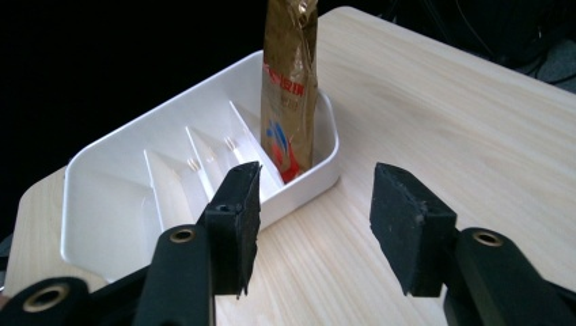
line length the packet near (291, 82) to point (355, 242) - 14 cm
